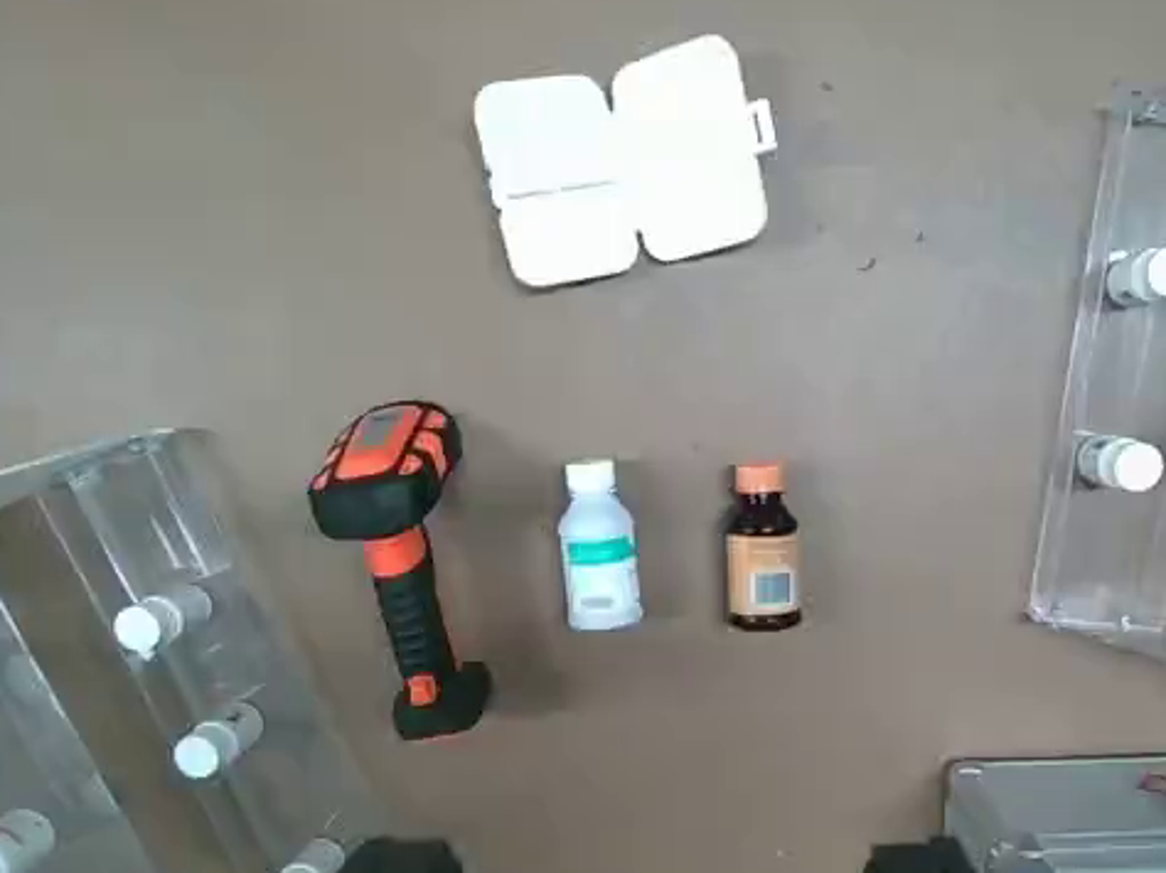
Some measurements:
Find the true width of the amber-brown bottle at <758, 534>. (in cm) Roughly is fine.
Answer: 4cm
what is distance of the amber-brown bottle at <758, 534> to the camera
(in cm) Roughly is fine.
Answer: 56cm
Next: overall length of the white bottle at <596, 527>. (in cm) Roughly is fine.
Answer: 10cm
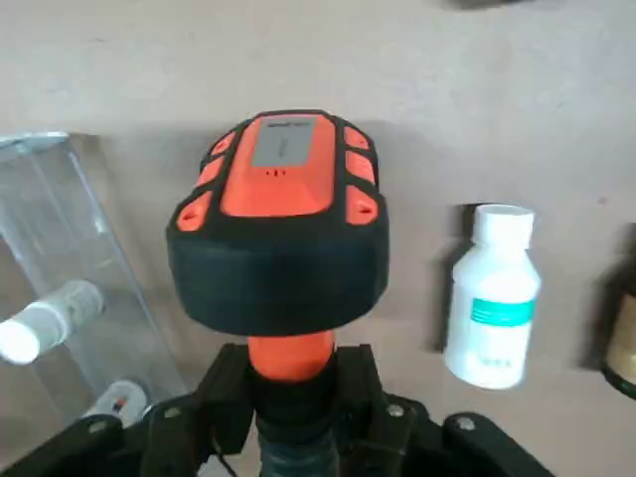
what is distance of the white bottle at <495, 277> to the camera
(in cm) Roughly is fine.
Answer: 20cm
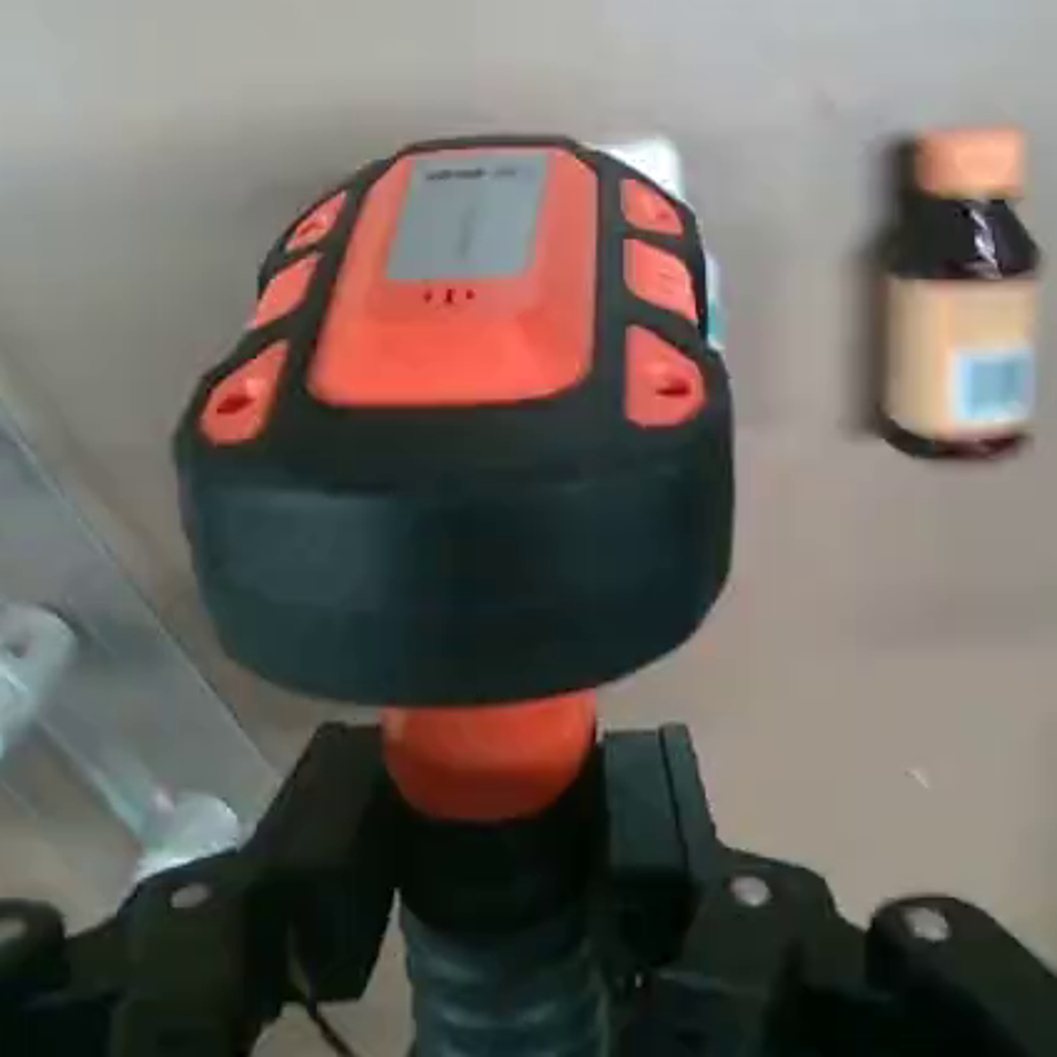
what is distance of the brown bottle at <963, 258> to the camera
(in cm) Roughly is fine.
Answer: 29cm
